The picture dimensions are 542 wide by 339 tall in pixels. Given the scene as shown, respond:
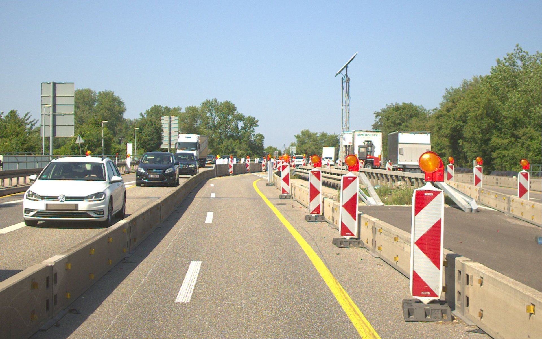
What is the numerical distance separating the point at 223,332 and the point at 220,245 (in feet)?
26.1

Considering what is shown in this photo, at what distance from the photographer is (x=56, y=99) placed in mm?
69827

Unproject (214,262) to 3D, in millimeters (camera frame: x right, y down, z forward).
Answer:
(-780, 1349, 13715)

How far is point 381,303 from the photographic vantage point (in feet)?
32.5

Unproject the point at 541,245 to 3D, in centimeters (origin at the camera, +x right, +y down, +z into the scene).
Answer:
(477, 138, 1695)

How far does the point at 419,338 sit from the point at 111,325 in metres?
2.71

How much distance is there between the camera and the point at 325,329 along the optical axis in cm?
846

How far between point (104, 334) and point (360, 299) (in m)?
3.16

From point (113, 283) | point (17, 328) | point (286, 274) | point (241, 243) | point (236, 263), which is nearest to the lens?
point (17, 328)

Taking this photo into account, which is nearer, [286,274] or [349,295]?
[349,295]

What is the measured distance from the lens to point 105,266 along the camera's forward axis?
11.4 meters

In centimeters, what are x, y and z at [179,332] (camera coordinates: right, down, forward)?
(-77, 140, 823)

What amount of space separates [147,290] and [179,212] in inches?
536

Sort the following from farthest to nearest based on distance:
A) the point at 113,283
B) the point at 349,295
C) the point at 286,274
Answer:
the point at 286,274, the point at 113,283, the point at 349,295

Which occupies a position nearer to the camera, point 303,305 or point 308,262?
point 303,305

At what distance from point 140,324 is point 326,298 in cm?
249

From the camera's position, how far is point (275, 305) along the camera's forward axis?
972 cm

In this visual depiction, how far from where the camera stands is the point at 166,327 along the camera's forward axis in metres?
8.50

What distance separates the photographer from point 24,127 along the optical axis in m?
75.5

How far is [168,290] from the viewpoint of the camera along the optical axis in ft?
35.4

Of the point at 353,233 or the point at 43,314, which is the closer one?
the point at 43,314

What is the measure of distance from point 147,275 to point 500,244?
7298 mm

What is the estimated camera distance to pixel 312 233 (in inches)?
736
